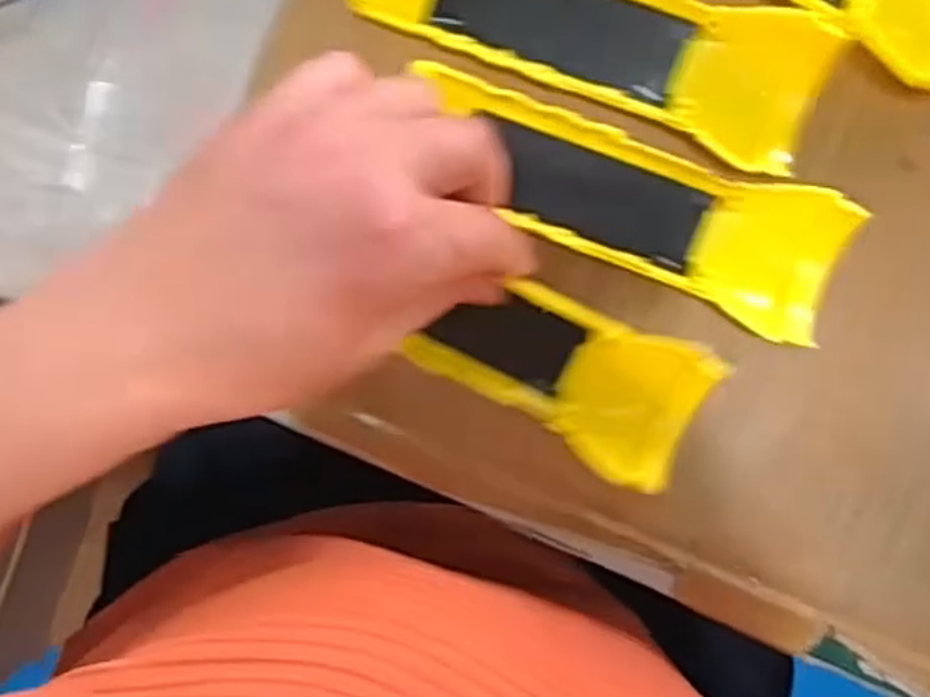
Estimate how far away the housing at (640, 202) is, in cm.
32.3
